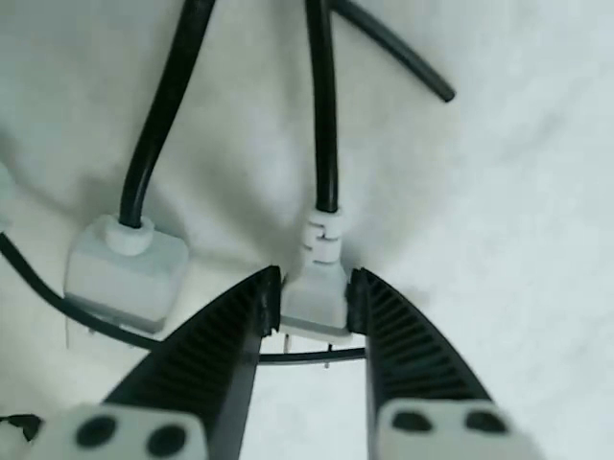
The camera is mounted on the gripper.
**Question:** Camera-to-point column 602, row 300 range?
Options: 12.0 cm | 7.1 cm
**Answer:** 12.0 cm

**Question:** The white two-prong plug @ column 317, row 306 — depth?
Options: 11.9 cm | 5.2 cm | 7.9 cm | 17.9 cm
**Answer:** 11.9 cm

**Question:** camera to point column 430, row 77 distance pls
Options: 5.6 cm | 9.3 cm
**Answer:** 9.3 cm

**Question:** Judging by depth only, is point column 231, row 327 nearer to the viewer than point column 134, row 337?
Options: No | Yes
**Answer:** Yes

**Question:** Could you check if the tabletop @ column 518, row 211 is closer to the camera than 20 cm?
Options: No | Yes
**Answer:** Yes

**Question:** Is point column 524, row 343 nearer to the point the photo was taken from than point column 329, row 191?
Options: Yes | No
**Answer:** No

